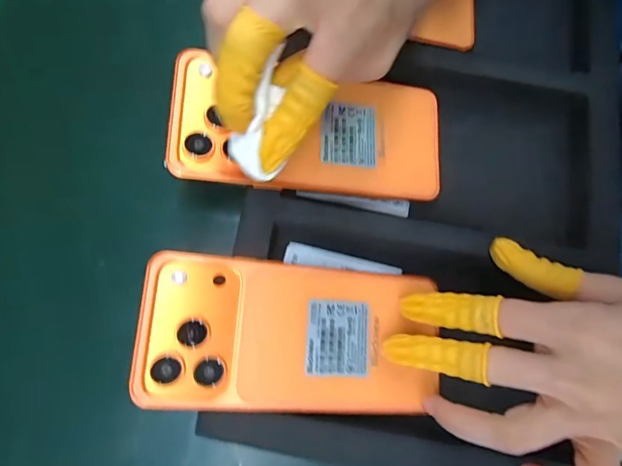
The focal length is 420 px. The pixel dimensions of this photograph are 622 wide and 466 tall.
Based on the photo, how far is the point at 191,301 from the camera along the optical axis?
0.218 metres

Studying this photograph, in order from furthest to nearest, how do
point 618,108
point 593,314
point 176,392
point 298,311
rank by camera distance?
point 618,108, point 298,311, point 176,392, point 593,314

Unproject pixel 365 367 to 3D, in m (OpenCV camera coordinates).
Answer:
(0.030, 0.074, 0.233)

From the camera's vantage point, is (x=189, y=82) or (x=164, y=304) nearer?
(x=164, y=304)

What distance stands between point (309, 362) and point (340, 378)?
1.9 centimetres

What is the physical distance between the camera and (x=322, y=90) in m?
0.182

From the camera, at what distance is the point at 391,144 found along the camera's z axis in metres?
0.264

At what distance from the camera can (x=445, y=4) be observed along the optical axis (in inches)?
11.26

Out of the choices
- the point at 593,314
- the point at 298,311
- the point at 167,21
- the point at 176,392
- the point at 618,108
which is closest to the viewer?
the point at 593,314

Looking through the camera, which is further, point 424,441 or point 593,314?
point 424,441

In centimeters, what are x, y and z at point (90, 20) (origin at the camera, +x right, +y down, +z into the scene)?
(-16.5, -15.9, 31.8)

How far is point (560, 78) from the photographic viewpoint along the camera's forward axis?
0.270 meters

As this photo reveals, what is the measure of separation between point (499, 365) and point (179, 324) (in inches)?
6.18

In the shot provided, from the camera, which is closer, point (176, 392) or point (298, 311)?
point (176, 392)

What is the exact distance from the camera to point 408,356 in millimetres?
220

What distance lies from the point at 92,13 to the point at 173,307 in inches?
9.59

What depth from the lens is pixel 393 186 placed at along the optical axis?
0.852ft

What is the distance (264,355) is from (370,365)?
5.9 centimetres

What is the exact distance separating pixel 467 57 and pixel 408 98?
0.051 m

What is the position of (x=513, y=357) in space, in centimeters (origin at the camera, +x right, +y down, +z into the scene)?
(9.5, 5.9, 19.9)

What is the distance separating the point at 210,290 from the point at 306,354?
6.1cm

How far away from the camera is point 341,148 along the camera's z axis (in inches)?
10.05

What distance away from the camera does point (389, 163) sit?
26.1 cm
